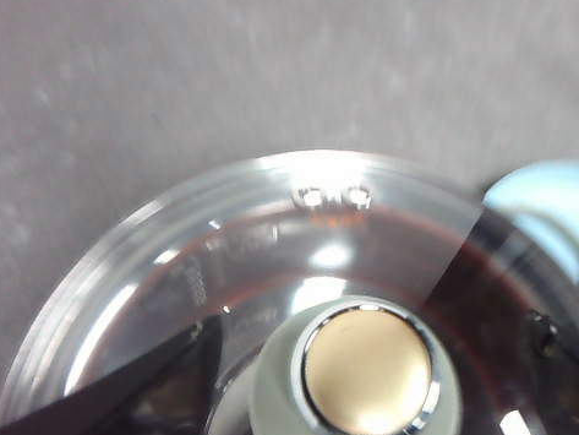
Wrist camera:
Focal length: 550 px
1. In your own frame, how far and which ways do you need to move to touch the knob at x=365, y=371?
left by 0.00 metres, down by 0.03 metres, forward by 0.04 metres
